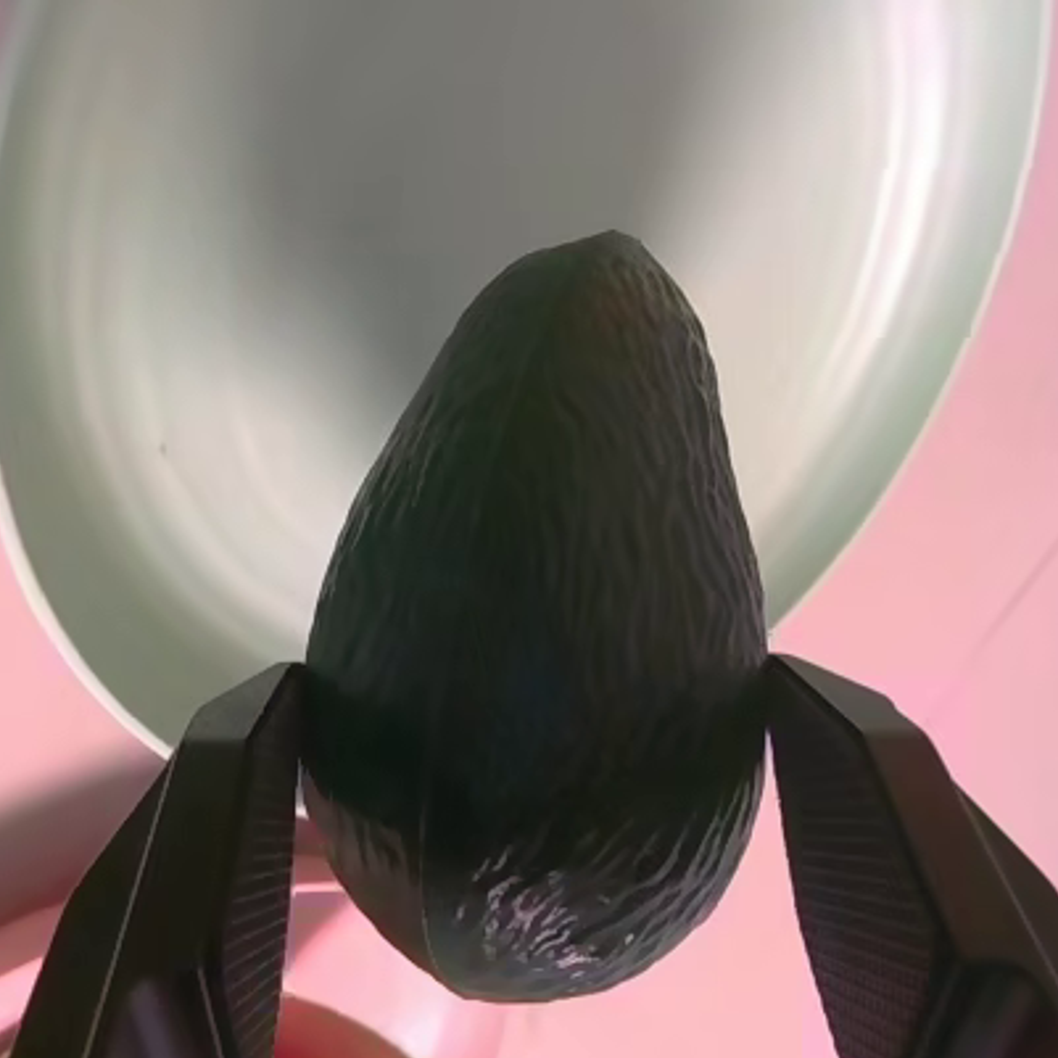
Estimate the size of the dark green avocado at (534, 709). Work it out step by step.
Real size: about 8.4 cm
Endpoints: (528, 1001), (545, 252)
Size in pixels = sqrt((545 - 528)^2 + (1001 - 252)^2) = 749 px
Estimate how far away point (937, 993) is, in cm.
8.2
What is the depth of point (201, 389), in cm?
15.0
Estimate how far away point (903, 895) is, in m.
0.088
